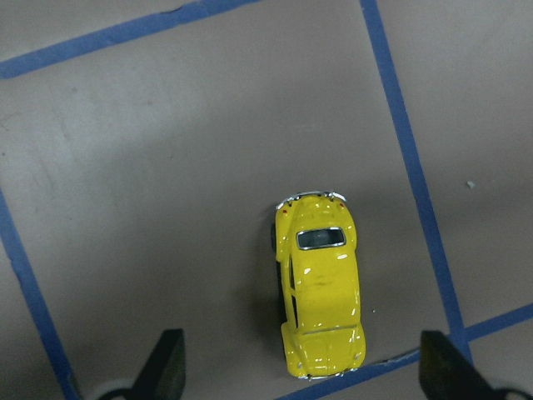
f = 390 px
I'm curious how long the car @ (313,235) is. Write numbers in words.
Eleven centimetres
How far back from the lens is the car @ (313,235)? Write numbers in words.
Twenty-one centimetres
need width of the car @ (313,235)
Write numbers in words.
Five centimetres
